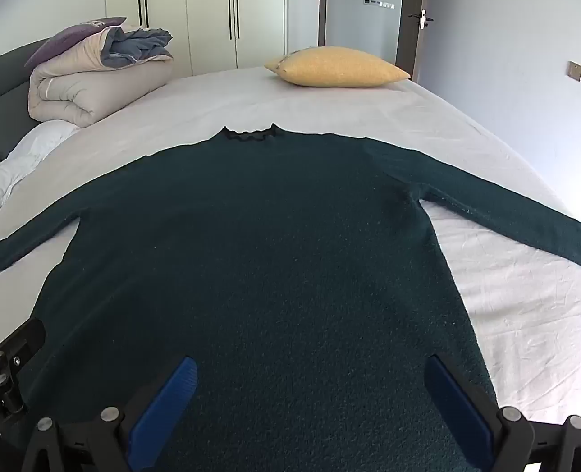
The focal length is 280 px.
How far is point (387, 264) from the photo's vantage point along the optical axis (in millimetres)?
236

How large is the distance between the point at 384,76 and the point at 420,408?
0.91m

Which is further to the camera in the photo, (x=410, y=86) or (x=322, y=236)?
(x=410, y=86)

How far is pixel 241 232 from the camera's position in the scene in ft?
0.89

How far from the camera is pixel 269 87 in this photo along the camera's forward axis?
0.85 m

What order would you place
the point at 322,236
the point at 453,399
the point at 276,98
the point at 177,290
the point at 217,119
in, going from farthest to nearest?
the point at 276,98 → the point at 217,119 → the point at 322,236 → the point at 177,290 → the point at 453,399

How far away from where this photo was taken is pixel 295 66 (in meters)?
0.71

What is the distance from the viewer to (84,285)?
9.11 inches

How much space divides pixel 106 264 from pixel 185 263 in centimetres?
10.3

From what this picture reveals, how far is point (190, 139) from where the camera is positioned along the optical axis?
0.52m

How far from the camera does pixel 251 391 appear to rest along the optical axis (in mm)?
159

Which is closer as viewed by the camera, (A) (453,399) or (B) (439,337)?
(A) (453,399)

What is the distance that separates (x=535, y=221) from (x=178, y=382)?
449mm

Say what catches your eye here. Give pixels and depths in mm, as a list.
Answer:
- dark green long-sleeved sweater (264,255): 245 mm
- yellow cushion (336,68): 732 mm

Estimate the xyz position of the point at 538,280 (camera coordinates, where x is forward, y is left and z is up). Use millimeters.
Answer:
(210, -270, -37)

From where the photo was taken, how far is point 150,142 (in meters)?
0.55

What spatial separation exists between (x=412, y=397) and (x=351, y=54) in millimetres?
921

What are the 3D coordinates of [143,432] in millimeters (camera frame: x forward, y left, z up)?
(60, 47, -57)
